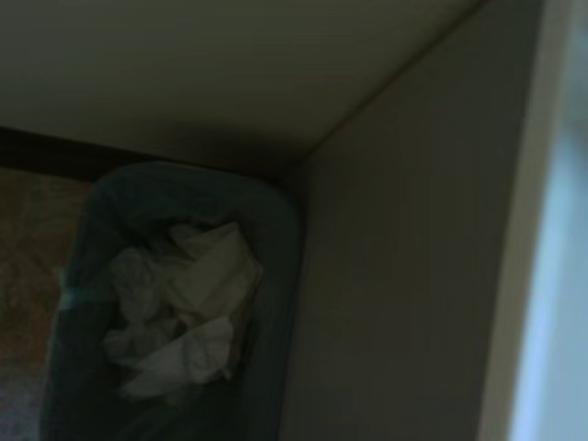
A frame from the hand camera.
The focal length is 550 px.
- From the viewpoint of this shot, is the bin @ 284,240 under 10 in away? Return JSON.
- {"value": false}
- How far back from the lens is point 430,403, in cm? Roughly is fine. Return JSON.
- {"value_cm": 32}
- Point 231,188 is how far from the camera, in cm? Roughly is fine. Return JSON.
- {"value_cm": 67}
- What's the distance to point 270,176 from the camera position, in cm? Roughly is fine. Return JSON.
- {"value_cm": 90}
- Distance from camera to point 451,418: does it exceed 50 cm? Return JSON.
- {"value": false}
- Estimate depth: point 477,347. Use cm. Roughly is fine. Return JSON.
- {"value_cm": 28}
